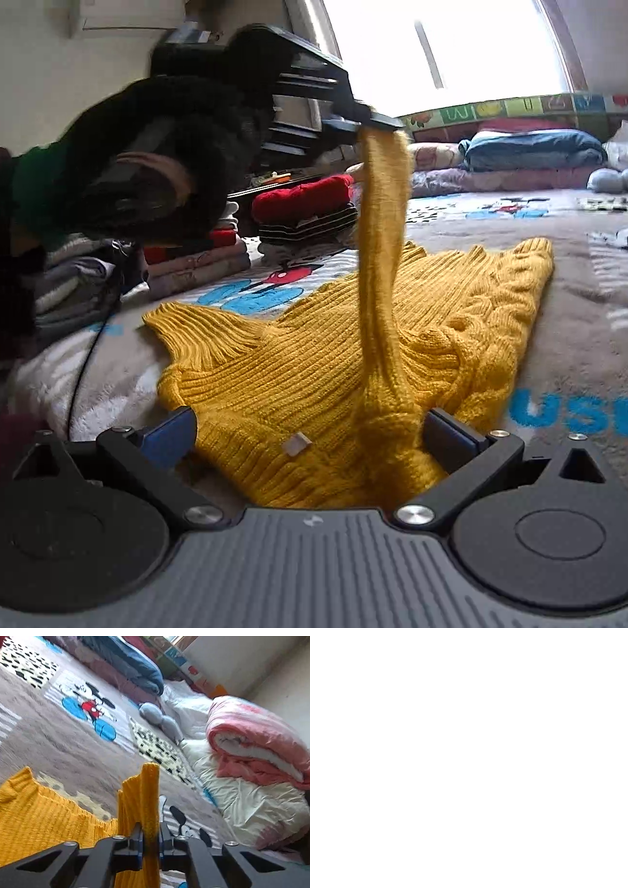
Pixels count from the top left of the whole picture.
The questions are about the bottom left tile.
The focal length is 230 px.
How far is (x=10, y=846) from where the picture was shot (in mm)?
190

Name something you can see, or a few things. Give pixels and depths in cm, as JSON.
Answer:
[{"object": "rolled pink-and-white quilt", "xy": [258, 741], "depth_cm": 86.9}]

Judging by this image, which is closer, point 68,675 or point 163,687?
point 68,675

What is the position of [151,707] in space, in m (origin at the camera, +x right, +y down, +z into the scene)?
(-0.017, -0.256, 1.040)

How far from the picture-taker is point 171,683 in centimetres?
154.2

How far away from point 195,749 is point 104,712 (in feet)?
1.594

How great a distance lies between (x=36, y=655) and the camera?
0.657 metres

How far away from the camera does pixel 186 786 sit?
0.749 m

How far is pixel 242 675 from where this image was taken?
1748 millimetres

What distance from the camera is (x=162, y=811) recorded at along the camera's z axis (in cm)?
51.9

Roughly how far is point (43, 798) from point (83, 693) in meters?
0.519

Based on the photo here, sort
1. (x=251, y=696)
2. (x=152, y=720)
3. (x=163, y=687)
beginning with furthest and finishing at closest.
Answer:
1. (x=251, y=696)
2. (x=163, y=687)
3. (x=152, y=720)

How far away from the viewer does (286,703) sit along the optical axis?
1496 mm

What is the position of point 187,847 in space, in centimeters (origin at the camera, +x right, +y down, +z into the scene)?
(1.5, 3.8, 9.5)

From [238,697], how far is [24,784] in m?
1.935

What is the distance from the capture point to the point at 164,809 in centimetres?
52.9

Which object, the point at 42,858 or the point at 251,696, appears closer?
the point at 42,858

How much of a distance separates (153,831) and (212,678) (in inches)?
71.72
